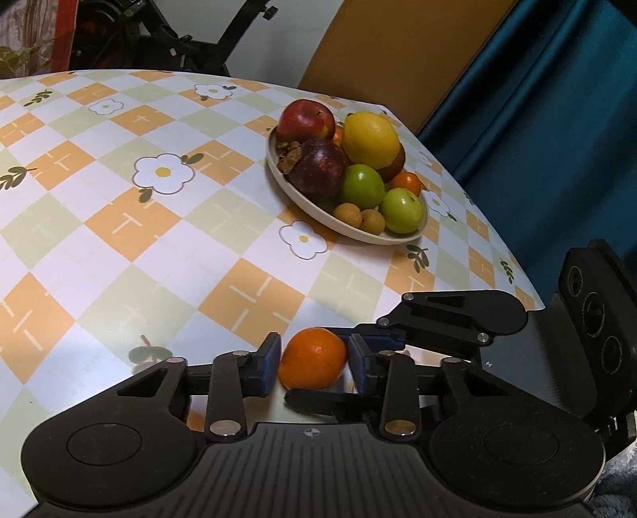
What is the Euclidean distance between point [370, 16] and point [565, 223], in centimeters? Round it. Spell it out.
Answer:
Fifty-seven centimetres
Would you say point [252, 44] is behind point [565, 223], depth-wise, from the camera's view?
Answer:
Yes
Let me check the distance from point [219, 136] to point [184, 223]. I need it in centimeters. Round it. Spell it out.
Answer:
Thirteen centimetres
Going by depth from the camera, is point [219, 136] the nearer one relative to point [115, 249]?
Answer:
No
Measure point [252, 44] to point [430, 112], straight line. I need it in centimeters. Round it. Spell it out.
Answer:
Eighty-two centimetres
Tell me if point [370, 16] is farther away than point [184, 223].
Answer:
Yes
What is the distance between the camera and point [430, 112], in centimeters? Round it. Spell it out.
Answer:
Sixty-one centimetres
